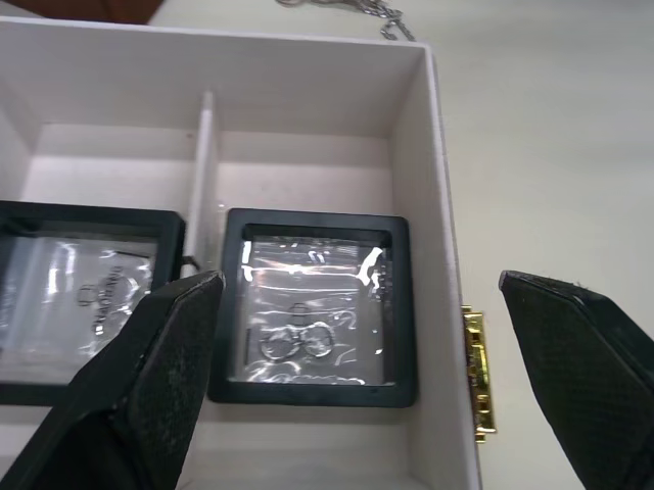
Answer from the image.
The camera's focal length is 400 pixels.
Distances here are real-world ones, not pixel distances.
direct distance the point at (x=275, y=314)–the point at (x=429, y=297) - 2.2 inches
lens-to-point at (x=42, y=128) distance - 6.6 inches
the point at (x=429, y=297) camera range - 5.0 inches
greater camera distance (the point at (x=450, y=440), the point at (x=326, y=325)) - The point at (x=326, y=325)
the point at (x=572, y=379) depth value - 2.9 inches
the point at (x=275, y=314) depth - 5.8 inches
